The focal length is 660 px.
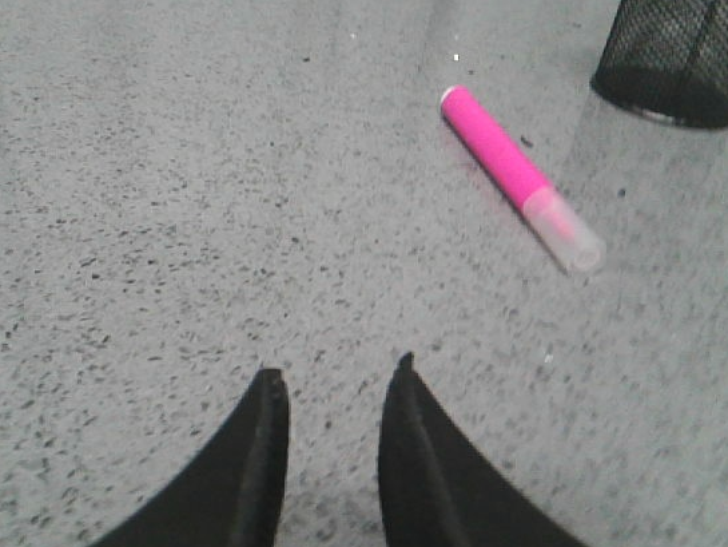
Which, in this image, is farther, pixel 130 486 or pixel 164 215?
pixel 164 215

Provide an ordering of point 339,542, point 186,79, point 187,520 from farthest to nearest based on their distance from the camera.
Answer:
point 186,79, point 339,542, point 187,520

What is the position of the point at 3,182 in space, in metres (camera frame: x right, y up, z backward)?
(-0.131, 0.033, -0.235)

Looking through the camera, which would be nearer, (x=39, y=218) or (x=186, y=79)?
(x=39, y=218)

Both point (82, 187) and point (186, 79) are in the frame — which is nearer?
point (82, 187)

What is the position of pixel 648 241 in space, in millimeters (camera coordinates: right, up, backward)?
(110, 13, -262)

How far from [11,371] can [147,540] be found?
0.126 metres

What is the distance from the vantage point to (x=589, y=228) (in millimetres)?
264

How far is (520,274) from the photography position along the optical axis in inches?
9.19

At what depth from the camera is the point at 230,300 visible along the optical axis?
0.664 ft

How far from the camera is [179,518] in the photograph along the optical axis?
2.77 inches

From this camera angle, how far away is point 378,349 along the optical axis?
0.196 m

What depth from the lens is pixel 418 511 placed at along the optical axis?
0.323 ft

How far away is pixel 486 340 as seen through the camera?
0.672 ft

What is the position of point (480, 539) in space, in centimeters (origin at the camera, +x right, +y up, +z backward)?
(1.2, -2.8, -7.2)

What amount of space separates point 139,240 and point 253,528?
0.150m

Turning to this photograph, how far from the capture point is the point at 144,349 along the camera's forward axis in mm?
183

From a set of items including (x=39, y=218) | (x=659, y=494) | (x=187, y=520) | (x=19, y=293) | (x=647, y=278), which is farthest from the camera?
(x=647, y=278)

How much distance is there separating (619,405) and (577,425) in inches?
0.66

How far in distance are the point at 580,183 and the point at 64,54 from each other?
26.2 cm

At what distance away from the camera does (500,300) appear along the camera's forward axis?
0.221m

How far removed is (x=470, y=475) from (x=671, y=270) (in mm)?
193
